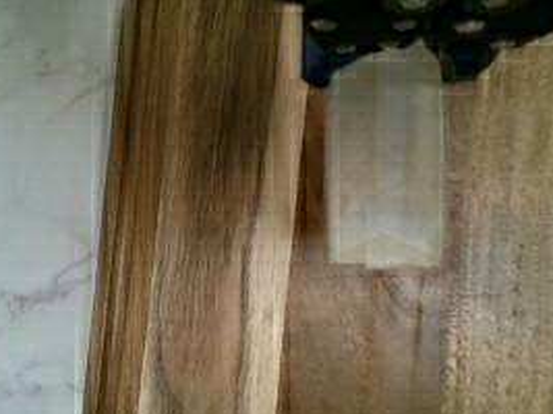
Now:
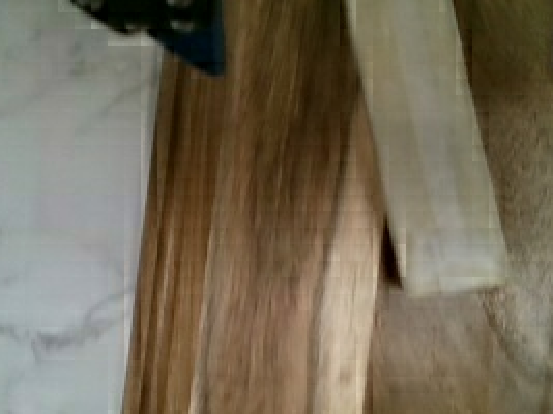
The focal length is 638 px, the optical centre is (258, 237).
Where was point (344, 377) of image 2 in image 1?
[268, 317]
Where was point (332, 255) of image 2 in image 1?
[256, 223]
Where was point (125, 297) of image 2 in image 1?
[88, 262]
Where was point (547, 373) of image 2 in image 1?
[419, 307]
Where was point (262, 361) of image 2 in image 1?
[202, 307]
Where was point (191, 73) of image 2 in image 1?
[141, 77]
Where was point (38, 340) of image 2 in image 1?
[13, 300]
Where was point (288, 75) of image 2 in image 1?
[220, 79]
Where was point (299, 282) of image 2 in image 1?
[231, 243]
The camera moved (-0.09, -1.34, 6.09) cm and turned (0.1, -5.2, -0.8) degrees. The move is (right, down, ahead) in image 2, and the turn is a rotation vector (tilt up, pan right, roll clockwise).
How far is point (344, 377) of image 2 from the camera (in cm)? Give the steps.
In image 1: (268, 317)
Lens distortion: small
With the camera's turn undone = (268, 317) rotated by (-0.1, 5.2, 0.8) degrees = (325, 319)
Shift in y = 319 - 377 = -58 px
Pixels from centre = 319 - 237 = 82 px
Depth = (focal length · move down - pixels from centre · move ahead) / shift = (638 · (-1.34) - 82 · 6.09) / (-58) = (-854.92 - 499.38) / (-58) = -1354.3 / (-58) = 23.3 cm
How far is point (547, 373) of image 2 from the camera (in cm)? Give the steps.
In image 1: (419, 307)
Lens distortion: small
With the camera's turn undone = (419, 307) rotated by (-0.1, 5.2, 0.8) degrees = (481, 313)
Shift in x = 481 - 547 = -66 px
Pixels from centre = 481 - 258 = 223 px
Depth = (focal length · move right - pixels from centre · move ahead) / shift = (638 · (-0.09) - 223 · 6.09) / (-66) = (-57.42 - 1358.07) / (-66) = -1415.49 / (-66) = 21.4 cm
